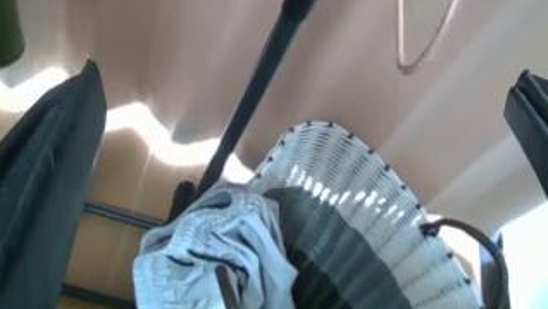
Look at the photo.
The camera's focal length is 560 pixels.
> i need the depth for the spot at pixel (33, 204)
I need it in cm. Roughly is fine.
11
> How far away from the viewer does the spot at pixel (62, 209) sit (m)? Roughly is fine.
0.12
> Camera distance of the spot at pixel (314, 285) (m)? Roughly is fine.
0.91
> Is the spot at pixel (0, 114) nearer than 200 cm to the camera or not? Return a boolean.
true
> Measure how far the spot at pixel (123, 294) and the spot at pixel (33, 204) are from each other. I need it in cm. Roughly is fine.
86
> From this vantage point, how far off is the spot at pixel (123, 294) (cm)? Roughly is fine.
92
